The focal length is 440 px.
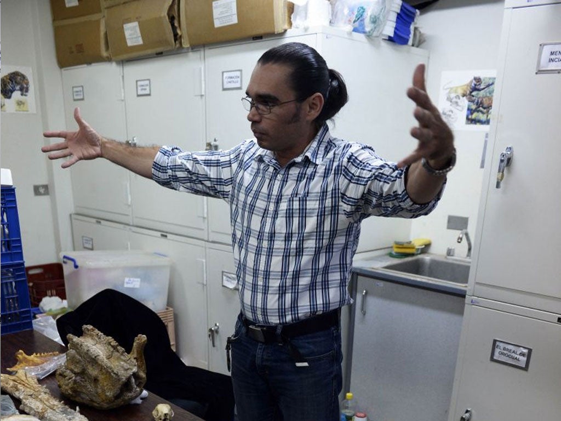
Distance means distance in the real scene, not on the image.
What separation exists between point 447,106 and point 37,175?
2897 millimetres

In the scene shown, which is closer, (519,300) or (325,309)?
(325,309)

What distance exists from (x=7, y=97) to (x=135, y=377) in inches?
108

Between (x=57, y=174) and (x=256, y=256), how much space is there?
2.59 meters

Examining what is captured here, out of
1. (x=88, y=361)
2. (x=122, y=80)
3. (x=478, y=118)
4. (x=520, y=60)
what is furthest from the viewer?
(x=122, y=80)

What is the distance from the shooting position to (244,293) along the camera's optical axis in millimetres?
1320

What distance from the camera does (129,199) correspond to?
2861 millimetres

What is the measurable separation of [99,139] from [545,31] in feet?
5.12

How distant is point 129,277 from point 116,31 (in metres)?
1.45

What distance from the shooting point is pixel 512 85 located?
5.14 ft

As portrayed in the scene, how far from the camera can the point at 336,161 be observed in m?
1.20

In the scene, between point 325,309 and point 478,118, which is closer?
point 325,309

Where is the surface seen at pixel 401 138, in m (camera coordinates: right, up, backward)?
(0.66, 0.39, -2.37)

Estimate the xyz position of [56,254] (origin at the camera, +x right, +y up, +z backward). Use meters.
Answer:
(-1.75, -0.34, -3.41)

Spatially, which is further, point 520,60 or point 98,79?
point 98,79

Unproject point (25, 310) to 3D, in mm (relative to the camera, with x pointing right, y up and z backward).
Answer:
(-939, -368, -1607)

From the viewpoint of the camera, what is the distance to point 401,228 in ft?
8.21

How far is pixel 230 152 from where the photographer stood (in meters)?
1.45

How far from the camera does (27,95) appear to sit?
3.15m

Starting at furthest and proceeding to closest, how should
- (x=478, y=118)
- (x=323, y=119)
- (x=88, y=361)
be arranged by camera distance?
(x=478, y=118) → (x=323, y=119) → (x=88, y=361)

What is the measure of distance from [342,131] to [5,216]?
141 cm

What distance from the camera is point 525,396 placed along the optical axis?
164 cm

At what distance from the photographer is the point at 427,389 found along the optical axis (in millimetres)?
2014
